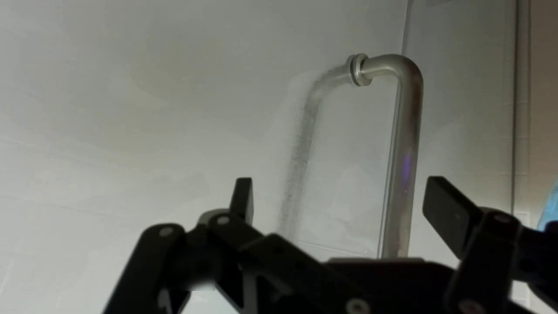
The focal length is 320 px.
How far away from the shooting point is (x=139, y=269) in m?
0.089

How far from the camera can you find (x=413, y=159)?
253 millimetres

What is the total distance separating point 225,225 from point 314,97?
0.799 feet

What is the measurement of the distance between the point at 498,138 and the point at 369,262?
976 mm

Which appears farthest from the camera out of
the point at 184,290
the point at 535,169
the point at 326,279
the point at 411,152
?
the point at 535,169

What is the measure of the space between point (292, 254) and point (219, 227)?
32 mm

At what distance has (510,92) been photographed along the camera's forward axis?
93.0cm

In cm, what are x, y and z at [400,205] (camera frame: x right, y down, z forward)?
(9.1, 3.6, 24.4)

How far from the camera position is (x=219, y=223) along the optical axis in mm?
113

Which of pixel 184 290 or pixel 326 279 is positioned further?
pixel 184 290

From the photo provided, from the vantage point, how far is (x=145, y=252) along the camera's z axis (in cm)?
9.6

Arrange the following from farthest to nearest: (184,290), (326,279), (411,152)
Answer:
(411,152) → (184,290) → (326,279)

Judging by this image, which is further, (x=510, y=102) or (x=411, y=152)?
(x=510, y=102)

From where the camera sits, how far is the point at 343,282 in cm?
7.6

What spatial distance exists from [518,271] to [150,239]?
12.7 centimetres

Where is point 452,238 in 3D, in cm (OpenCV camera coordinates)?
(7.3, 3.4, 13.6)

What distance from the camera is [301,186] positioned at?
12.98 inches

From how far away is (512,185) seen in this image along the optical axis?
861mm

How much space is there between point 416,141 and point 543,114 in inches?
32.44

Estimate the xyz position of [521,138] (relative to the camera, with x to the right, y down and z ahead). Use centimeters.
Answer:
(65.0, -5.3, 86.4)

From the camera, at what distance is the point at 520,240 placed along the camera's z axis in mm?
107

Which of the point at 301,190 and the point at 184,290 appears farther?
the point at 301,190
